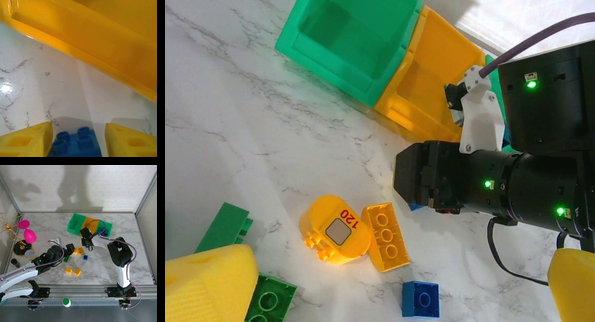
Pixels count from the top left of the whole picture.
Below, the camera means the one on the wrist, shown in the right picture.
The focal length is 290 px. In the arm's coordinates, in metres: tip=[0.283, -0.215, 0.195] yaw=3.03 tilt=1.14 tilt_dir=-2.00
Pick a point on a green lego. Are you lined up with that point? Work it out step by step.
Green lego: at (262, 315)
Going straight down, the gripper lands at: (277, 303)
Offset right in the picture ≈ -0.009 m
Offset up in the picture ≈ -0.009 m
Picture right, in the arm's axes = (cos(yaw), sin(yaw)) = (cos(3.03), sin(3.03)) = (-0.994, 0.111)
Picture up, in the arm's axes = (-sin(yaw), cos(yaw)) = (-0.111, -0.994)
Move = offset right · picture right + offset up · picture up = -0.009 · (-0.994, 0.111) + (-0.009) · (-0.111, -0.994) = (0.010, 0.008) m
Target = tip + move = (0.283, -0.215) + (0.010, 0.008) = (0.293, -0.207) m
Distance to move = √(0.010² + 0.008²) = 0.013 m
Lined up (within 0.02 m)? 0.013 < 0.02, so yes
